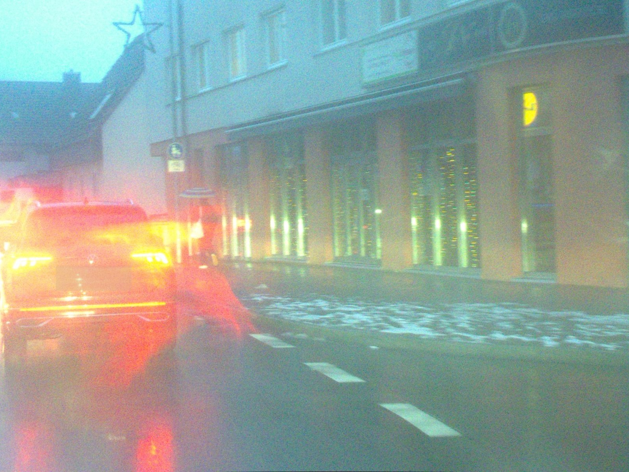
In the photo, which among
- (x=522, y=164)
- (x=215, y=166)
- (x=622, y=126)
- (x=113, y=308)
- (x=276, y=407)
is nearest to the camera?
(x=113, y=308)

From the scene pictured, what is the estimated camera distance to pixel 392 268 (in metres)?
24.8

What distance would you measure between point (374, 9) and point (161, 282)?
1281 cm

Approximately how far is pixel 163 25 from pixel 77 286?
2113 cm

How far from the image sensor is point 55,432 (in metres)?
13.1

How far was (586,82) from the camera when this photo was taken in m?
18.8

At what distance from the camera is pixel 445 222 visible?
75.2ft

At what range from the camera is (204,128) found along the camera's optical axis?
121 ft

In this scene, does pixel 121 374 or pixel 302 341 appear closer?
pixel 121 374

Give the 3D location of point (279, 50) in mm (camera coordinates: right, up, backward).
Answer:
(-804, 4235, -30984)

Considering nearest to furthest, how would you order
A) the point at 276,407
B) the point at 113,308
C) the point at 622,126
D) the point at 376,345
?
the point at 113,308 → the point at 376,345 → the point at 622,126 → the point at 276,407

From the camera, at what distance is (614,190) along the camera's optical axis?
18.6 meters

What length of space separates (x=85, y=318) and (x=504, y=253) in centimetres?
914

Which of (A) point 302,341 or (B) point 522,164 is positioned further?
(B) point 522,164

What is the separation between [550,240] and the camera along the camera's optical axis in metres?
20.3

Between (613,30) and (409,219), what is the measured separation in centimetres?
664

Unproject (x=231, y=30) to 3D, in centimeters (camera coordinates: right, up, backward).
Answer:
(-208, 513, -3390)

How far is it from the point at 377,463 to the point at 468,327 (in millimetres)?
7239

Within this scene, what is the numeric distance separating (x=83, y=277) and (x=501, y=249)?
916cm

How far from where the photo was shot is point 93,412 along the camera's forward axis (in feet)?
43.1

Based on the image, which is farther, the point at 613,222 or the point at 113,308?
the point at 613,222

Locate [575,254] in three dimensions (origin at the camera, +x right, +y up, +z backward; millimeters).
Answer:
(3700, -255, -19066)

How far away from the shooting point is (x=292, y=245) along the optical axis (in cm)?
3050
